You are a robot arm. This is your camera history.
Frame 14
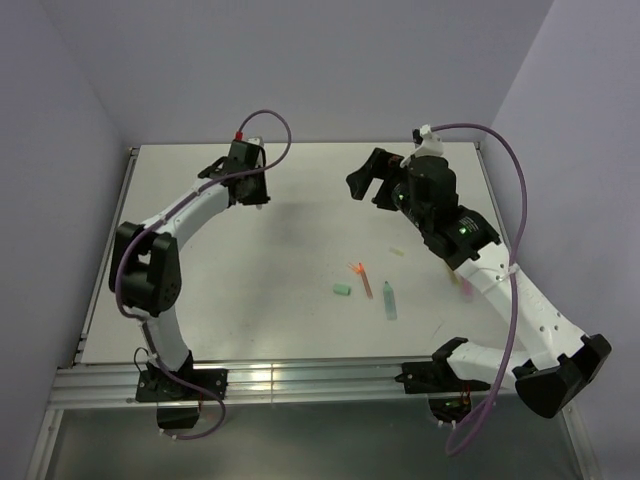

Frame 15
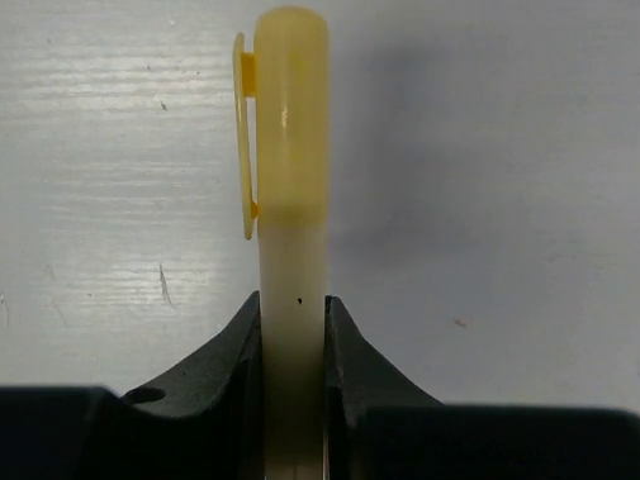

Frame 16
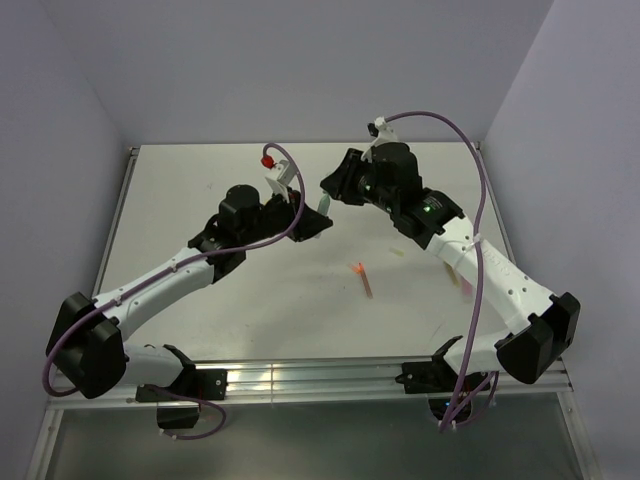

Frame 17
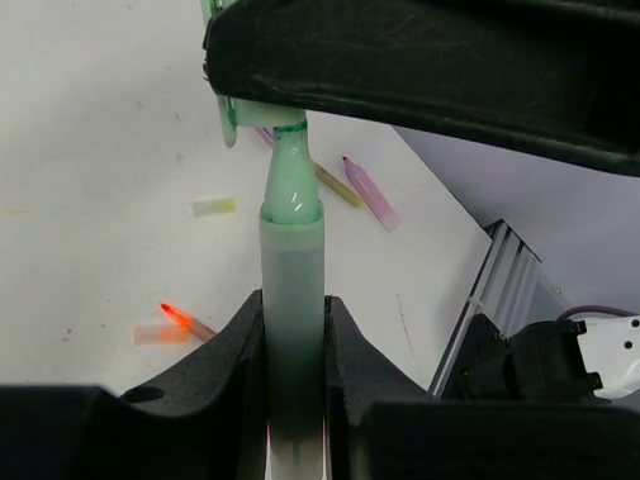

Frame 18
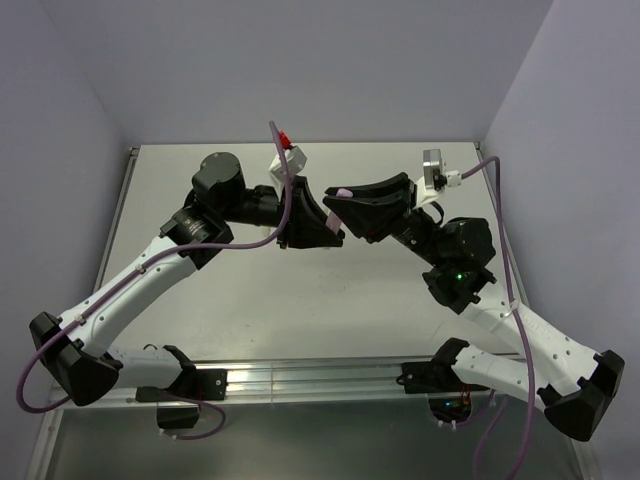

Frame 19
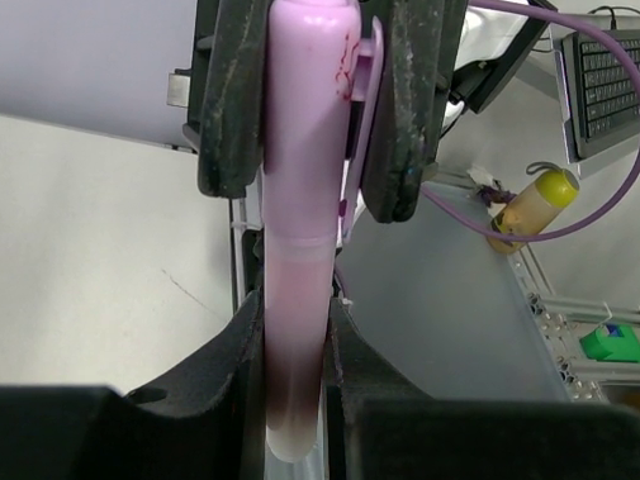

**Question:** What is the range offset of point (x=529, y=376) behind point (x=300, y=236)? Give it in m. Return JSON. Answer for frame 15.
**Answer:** {"result_m": 0.128}

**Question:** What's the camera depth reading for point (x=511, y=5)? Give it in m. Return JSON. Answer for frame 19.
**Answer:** {"result_m": 0.360}

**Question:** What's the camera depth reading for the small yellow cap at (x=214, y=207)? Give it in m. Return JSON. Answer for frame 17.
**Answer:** {"result_m": 0.457}

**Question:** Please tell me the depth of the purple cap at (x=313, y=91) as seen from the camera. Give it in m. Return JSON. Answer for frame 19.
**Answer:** {"result_m": 0.080}

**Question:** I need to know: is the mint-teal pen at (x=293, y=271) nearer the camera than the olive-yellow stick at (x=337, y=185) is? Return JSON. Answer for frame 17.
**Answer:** {"result": true}

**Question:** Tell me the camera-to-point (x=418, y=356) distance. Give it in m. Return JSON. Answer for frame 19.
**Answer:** {"result_m": 0.674}

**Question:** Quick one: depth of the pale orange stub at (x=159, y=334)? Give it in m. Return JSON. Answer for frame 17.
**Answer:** {"result_m": 0.378}

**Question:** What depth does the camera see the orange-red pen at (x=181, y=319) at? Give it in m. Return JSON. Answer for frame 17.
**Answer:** {"result_m": 0.390}

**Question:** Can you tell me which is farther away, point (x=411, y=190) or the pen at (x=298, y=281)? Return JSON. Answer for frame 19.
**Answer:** {"result": "pen at (x=298, y=281)"}

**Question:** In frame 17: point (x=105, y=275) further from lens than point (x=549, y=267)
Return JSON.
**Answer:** {"result": false}

